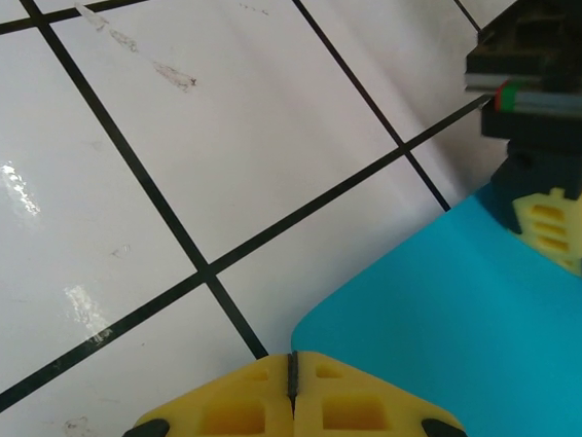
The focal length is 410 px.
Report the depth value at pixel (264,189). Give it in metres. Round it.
approx. 0.14 m
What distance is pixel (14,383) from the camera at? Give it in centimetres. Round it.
approx. 10 cm
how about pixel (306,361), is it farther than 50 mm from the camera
yep
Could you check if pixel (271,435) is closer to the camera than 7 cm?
yep
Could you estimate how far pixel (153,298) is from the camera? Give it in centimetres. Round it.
approx. 12 cm
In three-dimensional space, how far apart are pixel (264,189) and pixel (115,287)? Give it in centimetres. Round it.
approx. 6 cm
